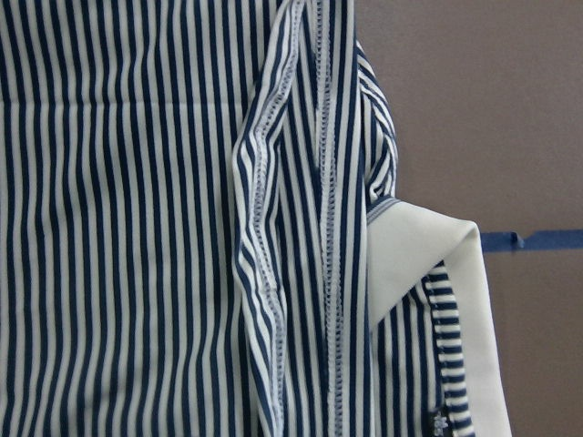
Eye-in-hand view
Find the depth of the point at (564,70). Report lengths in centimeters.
approximately 22.5 cm
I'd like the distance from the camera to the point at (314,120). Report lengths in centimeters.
approximately 19.5 cm
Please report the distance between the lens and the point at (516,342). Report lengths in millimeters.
approximately 205 mm
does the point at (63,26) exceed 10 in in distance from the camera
no
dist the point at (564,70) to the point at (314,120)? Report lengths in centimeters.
approximately 14.3 cm
